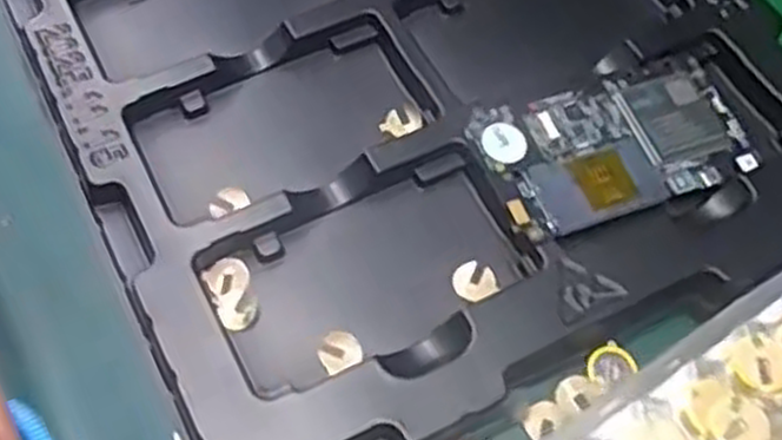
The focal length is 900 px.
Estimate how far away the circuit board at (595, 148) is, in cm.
40.0
